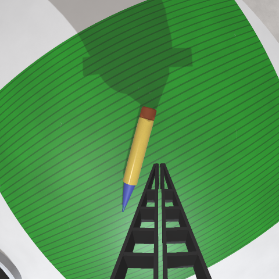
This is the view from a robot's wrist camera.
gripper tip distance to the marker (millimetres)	48
